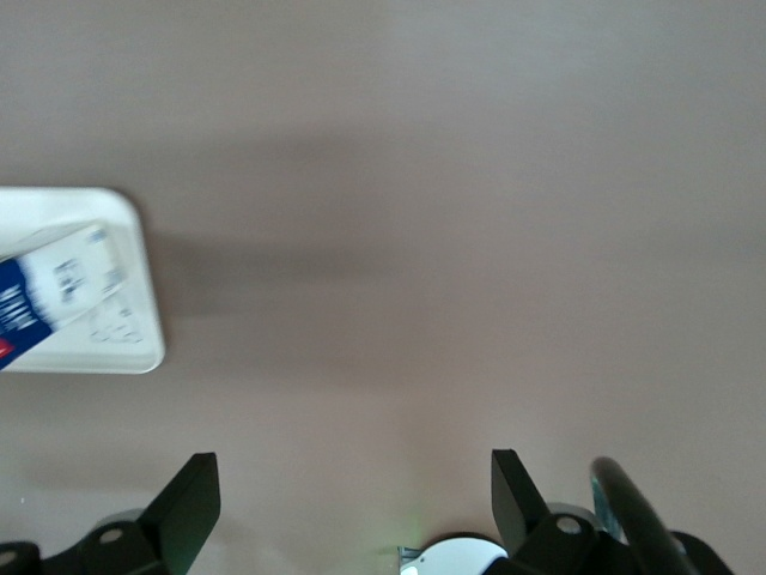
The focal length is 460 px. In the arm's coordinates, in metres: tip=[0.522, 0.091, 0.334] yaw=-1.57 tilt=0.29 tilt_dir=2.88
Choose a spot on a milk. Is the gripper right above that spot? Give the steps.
Milk: at (49, 300)
Where the gripper would land: (397, 219)
Gap right in the image ≈ -0.307 m
Gap up in the image ≈ -0.047 m
Image right, in the arm's axes = (cos(yaw), sin(yaw)) = (cos(-1.57), sin(-1.57)) = (0.001, -1.000)
Image up, in the arm's axes = (-sin(yaw), cos(yaw)) = (1.000, 0.001)
Move = gap right · image right + gap up · image up = -0.307 · (0.001, -1.000) + (-0.047) · (1.000, 0.001) = (-0.047, 0.307) m
New position = tip + move = (0.522, 0.091) + (-0.047, 0.307) = (0.475, 0.398) m
Distance to move = √((-0.047)² + 0.307²) = 0.311 m
Lined up (within 0.02 m)? 0.311 ≥ 0.02, so no
